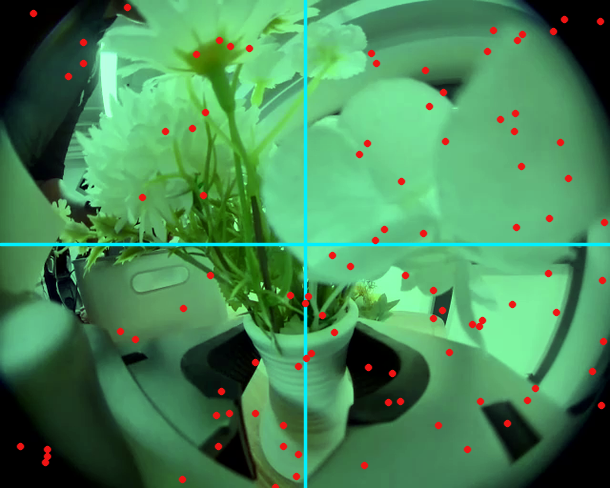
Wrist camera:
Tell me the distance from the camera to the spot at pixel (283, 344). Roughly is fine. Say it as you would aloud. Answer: Five centimetres.
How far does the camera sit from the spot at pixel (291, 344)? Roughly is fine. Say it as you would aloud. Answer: Five centimetres.
